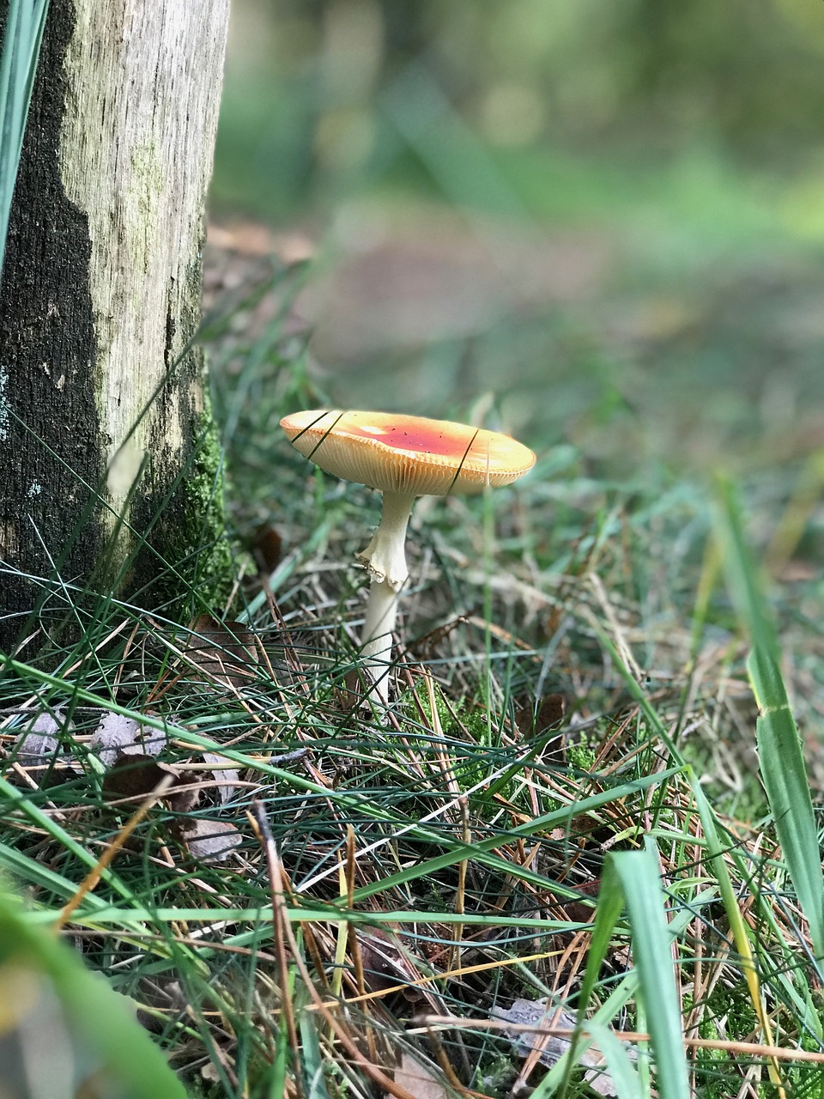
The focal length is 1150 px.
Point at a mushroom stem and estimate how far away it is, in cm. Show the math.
Location: (384, 588)
Edge pixels: (373, 701), (393, 494)
Size in pixels = √((393 − 373)² + (701 − 494)²) = 208 px
Real size ≈ 8.4 cm
Depth = focal length × real size ÷ size in pixels = 1150 × 8.4 ÷ 208 = 46.4 cm
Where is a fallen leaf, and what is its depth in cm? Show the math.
Location: (136, 776)
Edge pixels: (103, 783), (172, 768)
Size in pixels = √((172 − 103)² + (783 − 768)²) = 71 px
Real size ≈ 2.2 cm
Depth = focal length × real size ÷ size in pixels = 1150 × 2.2 ÷ 71 = 35.6 cm
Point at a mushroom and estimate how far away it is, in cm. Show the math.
Location: (401, 482)
Edge pixels: (372, 699), (415, 418)
Size in pixels = √((415 − 372)² + (699 − 418)²) = 284 px
Real size ≈ 10.8 cm
Depth = focal length × real size ÷ size in pixels = 1150 × 10.8 ÷ 284 = 43.7 cm
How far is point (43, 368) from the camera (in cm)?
40.3
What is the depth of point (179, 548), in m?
0.46
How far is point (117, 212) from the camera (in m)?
0.40
